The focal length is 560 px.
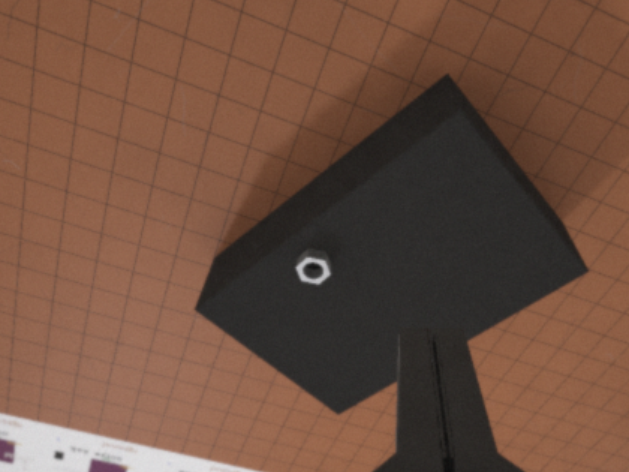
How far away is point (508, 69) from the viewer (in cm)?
23.0

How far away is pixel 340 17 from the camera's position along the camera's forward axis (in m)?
0.225

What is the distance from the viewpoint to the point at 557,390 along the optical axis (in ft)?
1.106

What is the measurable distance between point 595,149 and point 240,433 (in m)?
0.283

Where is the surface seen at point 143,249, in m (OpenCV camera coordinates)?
(-0.087, 0.007, 0.299)

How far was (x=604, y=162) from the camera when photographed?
24.9cm

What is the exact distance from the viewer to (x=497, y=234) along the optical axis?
227mm

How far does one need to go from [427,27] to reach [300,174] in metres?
0.088

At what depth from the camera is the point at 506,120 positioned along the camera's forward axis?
0.796 ft

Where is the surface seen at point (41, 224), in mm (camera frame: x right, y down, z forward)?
(-135, -6, 295)

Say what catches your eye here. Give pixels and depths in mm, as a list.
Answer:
- box (391, 252): 236 mm
- nut (310, 273): 242 mm

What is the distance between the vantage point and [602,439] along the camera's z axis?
36.1 cm

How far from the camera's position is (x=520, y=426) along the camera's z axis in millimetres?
358
